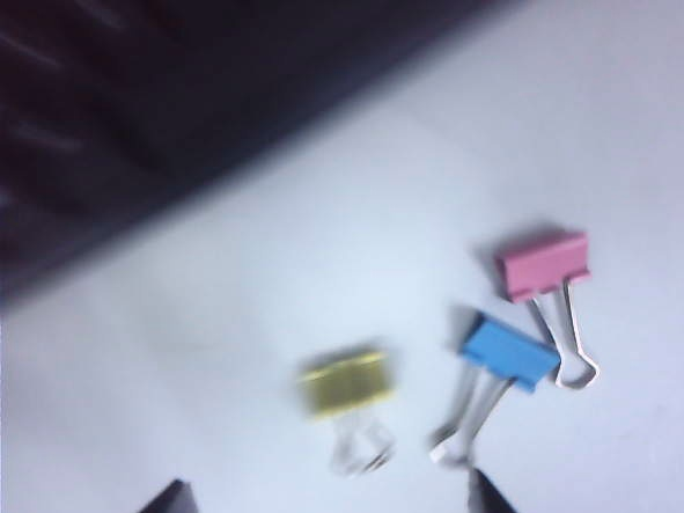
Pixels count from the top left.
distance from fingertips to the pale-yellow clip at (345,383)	6.5 cm
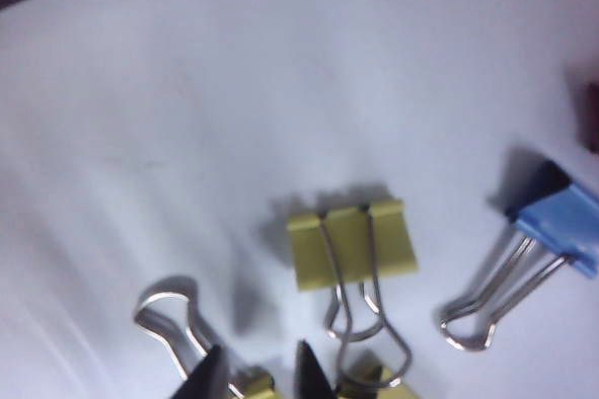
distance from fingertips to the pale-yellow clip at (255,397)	2.2 cm
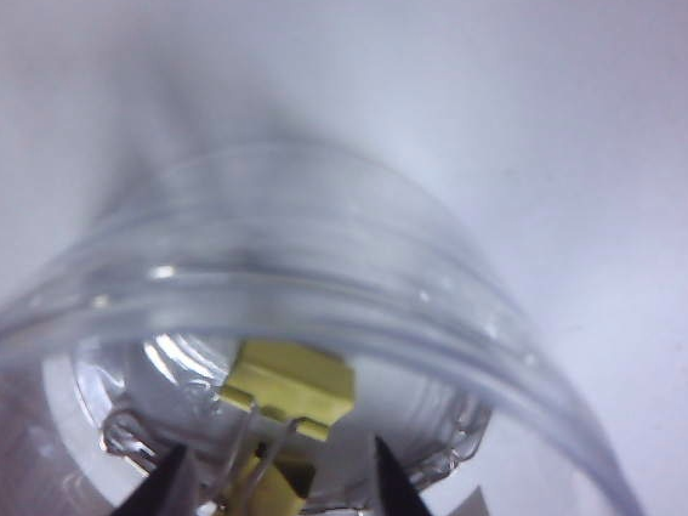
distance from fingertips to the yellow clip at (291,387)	1.8 cm
